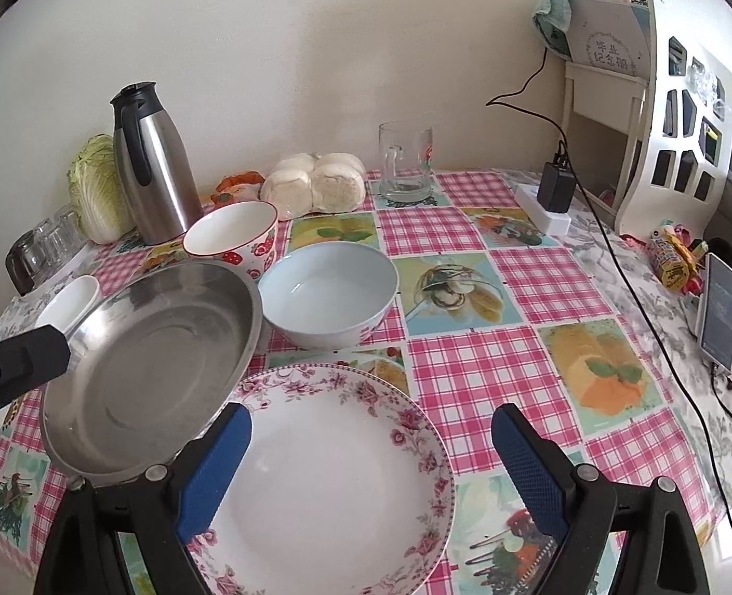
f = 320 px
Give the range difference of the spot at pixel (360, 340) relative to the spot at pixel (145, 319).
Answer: Approximately -39 millimetres.
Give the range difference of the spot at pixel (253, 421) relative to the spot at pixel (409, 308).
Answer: Approximately -93 millimetres.
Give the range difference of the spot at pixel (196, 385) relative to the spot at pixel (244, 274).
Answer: Approximately -48 millimetres.
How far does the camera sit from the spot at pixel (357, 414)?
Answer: Approximately 215 millimetres.
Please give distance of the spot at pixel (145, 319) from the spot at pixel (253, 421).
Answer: Approximately 174 millimetres.
